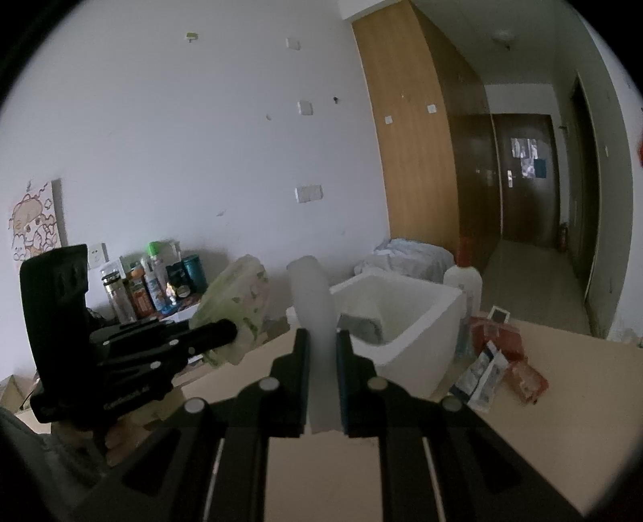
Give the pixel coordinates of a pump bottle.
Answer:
(462,304)

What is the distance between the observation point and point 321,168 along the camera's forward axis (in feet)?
4.496

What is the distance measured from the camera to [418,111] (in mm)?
1333

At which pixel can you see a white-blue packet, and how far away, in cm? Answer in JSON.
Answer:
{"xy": [482, 377], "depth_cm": 29.9}

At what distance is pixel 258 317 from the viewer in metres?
0.187

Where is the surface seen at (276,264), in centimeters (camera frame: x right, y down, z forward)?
(-23.6, -4.9, 129.3)

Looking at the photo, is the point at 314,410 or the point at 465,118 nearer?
the point at 314,410

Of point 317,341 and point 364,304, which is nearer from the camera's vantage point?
point 317,341

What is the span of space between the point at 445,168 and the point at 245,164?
4.077 ft

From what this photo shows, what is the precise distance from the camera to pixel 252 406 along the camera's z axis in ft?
0.220

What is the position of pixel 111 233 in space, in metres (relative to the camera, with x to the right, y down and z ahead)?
(-0.855, -0.164, 0.723)

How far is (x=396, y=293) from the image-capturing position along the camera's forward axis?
37.2 cm

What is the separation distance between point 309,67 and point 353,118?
486 mm

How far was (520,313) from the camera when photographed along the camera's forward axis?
1.483 m

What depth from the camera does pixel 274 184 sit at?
1199 mm

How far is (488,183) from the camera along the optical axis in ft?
6.919

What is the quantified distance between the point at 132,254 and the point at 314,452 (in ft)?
3.258

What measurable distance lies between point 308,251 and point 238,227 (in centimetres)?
44.3

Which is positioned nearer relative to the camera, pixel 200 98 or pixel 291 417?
pixel 291 417

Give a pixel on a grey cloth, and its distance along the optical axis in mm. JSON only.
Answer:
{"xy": [360, 327], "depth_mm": 338}

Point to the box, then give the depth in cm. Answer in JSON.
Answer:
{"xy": [402, 321], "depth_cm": 37.5}

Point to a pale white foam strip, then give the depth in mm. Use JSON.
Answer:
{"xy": [311, 297], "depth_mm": 134}
